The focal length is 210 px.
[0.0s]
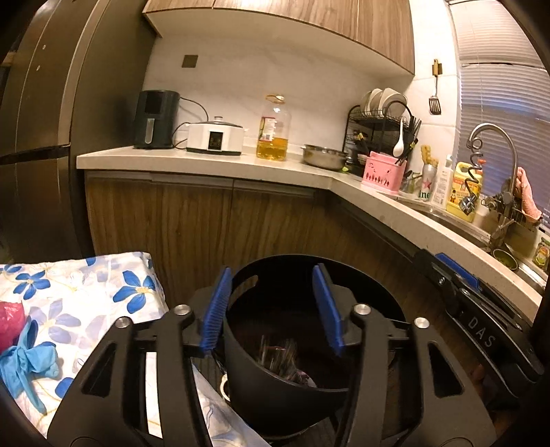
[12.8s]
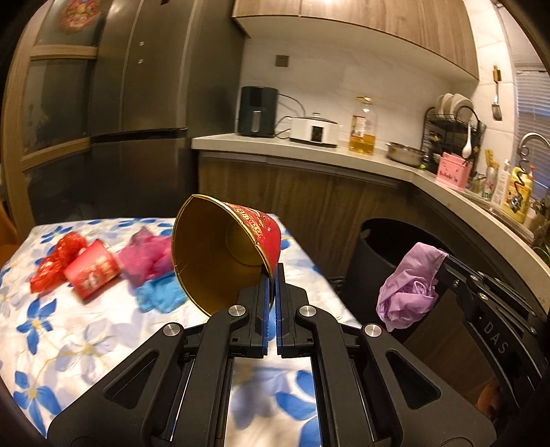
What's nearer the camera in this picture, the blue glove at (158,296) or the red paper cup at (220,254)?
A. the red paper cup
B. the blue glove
A.
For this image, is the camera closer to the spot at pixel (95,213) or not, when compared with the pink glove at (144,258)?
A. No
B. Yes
A.
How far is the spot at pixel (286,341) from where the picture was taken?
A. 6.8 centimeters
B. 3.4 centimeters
A.
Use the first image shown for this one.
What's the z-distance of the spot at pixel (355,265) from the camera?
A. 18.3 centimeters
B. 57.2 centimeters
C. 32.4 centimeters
B.
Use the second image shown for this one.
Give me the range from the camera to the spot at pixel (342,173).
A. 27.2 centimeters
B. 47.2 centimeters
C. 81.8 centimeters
C.
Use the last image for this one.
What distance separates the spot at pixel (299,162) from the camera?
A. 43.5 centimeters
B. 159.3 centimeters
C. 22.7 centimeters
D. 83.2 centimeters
D.
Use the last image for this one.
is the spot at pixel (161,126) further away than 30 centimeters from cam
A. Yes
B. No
A.
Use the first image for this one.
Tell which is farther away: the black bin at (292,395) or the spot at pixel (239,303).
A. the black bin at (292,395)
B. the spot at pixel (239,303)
B.
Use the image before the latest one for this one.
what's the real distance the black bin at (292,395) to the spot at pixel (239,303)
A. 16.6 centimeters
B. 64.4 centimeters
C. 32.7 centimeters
A.
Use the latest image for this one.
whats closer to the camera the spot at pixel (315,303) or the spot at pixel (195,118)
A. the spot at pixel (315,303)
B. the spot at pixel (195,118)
A.
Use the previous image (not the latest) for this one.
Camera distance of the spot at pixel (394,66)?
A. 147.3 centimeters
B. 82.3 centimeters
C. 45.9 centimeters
B.
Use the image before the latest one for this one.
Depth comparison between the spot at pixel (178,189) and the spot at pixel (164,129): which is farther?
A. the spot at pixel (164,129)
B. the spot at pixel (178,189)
A.
